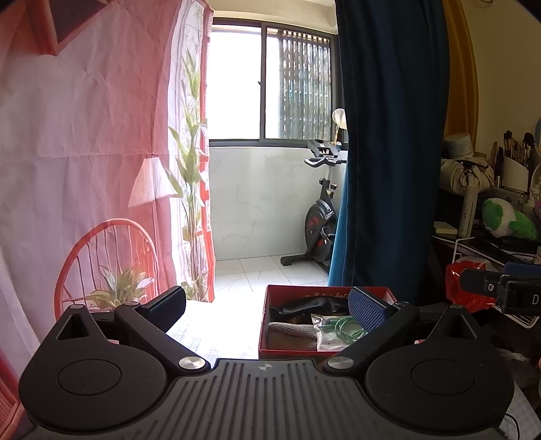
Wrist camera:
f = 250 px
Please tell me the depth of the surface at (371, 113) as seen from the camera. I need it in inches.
21.9
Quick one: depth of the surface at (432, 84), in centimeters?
47.0
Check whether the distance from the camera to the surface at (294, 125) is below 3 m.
yep
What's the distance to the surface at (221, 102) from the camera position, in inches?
79.4
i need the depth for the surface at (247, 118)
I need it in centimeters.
210.4
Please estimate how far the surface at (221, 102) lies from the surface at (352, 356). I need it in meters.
2.305
